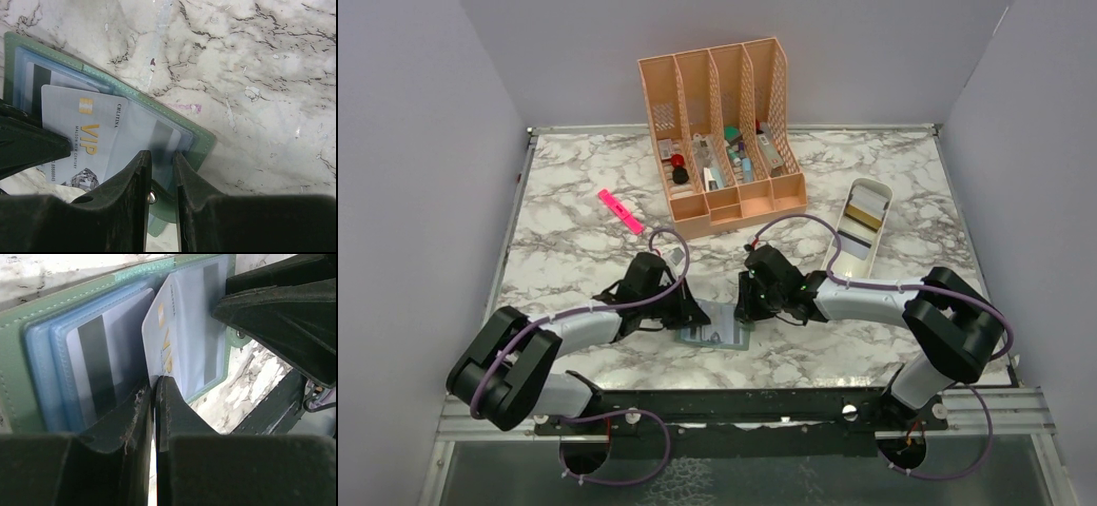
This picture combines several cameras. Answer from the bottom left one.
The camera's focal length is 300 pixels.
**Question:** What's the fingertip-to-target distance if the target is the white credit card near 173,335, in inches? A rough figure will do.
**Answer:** The distance separating the white credit card near 173,335 from the fingertips is 1 in.

